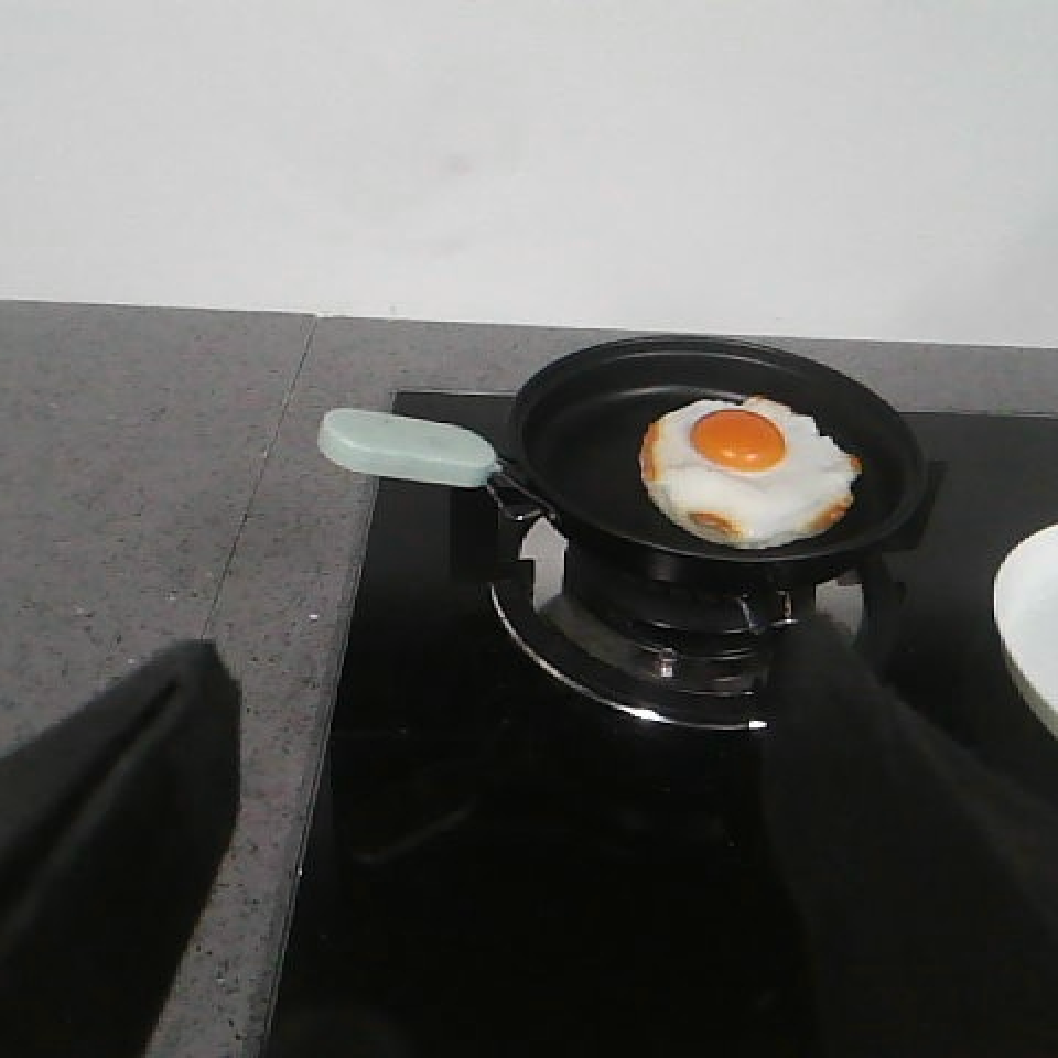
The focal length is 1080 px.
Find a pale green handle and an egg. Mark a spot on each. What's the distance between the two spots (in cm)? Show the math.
Pale green handle: at (369, 441), depth ≈ 36.9 cm
Egg: at (746, 474), depth ≈ 43.7 cm
Difference across the image ≈ 14.3 cm
Depth difference = 43.7 - 36.9 = 6.8 cm
Distance = √(difference across the image² + depth difference²) = √(14.3² + 6.8²) = 15.8 cm
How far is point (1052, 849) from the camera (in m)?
0.079
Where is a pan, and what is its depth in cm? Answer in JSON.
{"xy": [556, 417], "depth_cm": 46.7}
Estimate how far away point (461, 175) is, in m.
0.656
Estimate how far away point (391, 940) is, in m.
0.339
